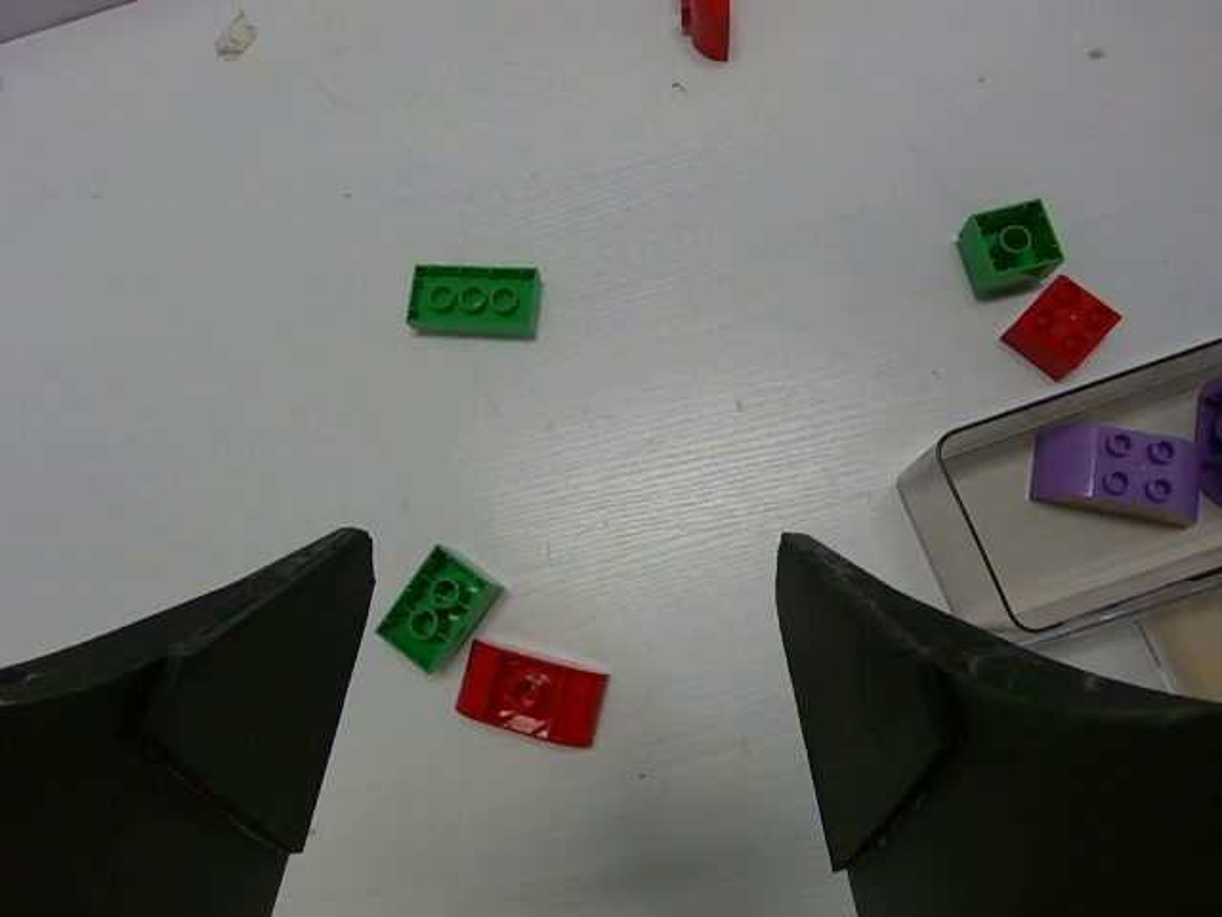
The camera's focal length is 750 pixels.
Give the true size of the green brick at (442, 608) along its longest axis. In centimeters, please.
That's around 5.1 cm.
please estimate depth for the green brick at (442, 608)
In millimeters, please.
Around 334 mm.
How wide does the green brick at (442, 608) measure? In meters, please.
About 0.036 m.
